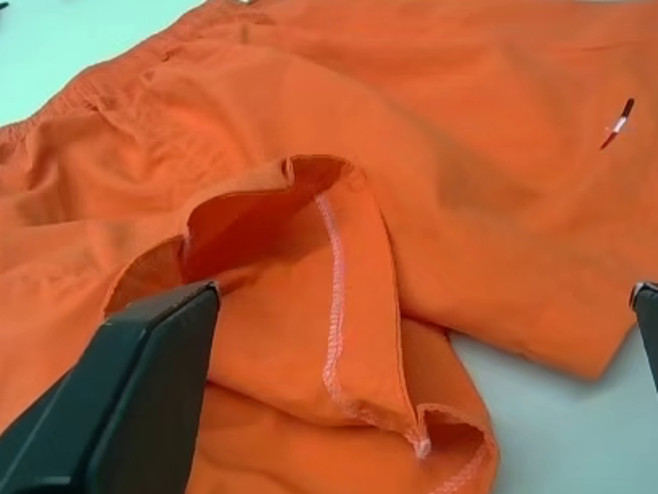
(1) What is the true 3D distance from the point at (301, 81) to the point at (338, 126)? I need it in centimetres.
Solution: Looks like 4.2 centimetres.
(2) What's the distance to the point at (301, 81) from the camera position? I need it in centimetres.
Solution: It's about 33.2 centimetres away.
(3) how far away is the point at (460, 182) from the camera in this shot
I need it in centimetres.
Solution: That's 25.9 centimetres.
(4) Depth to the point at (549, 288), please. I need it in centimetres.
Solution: The point at (549, 288) sits about 21.6 centimetres away.
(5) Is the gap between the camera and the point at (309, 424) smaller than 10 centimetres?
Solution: No
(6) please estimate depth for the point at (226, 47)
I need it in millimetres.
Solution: 383 millimetres or so.
